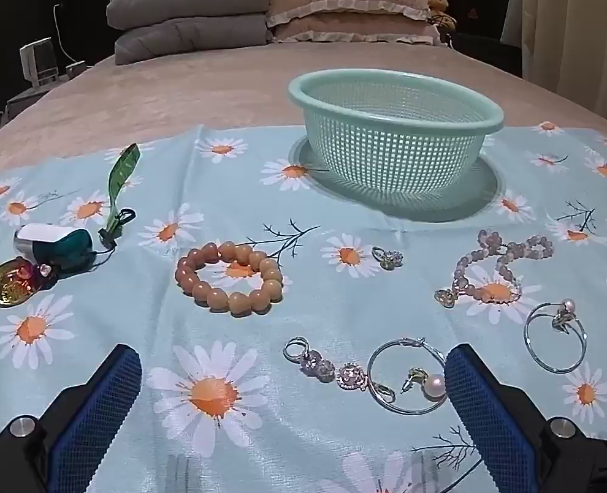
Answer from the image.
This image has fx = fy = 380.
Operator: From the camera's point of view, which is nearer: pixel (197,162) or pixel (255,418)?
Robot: Pixel (255,418) is nearer.
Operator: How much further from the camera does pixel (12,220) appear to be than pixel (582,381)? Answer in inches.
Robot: About 5.5 inches further away.
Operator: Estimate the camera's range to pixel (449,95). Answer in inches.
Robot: Close to 15.2 inches.
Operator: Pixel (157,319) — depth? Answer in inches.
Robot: Close to 8.2 inches.
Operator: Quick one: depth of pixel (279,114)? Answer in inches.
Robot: It's roughly 19.3 inches from the lens.
